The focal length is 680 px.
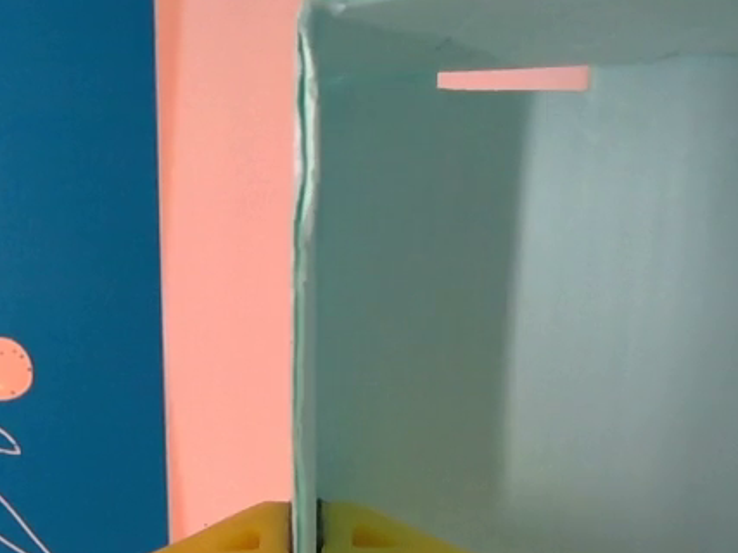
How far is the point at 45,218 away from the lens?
347mm

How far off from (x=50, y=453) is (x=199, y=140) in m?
0.196

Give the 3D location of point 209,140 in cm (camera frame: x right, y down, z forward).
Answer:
(-8.6, -7.3, 36.3)

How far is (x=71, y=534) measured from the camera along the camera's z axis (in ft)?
1.240

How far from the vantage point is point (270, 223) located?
1.240 feet

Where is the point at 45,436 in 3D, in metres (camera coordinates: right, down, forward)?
(-0.183, 0.090, 0.365)

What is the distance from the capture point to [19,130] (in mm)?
337

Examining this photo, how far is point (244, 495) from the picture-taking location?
401mm

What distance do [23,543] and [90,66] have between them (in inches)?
10.71

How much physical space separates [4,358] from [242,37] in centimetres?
21.8

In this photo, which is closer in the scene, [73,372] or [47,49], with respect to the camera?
[47,49]

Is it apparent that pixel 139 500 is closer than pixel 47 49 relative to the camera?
No

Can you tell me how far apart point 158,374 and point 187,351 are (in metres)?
0.021

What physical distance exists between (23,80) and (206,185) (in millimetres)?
108

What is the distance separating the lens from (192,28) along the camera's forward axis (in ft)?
1.151

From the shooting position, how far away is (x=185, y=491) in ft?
1.285

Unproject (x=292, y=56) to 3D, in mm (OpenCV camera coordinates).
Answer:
(-41, -119, 365)

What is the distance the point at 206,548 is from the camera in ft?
0.248

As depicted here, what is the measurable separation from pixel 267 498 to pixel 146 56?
0.262m

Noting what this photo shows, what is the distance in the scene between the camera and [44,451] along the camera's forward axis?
36.6cm
